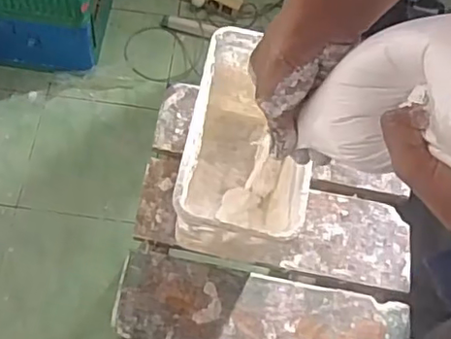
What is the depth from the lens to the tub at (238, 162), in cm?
58.8
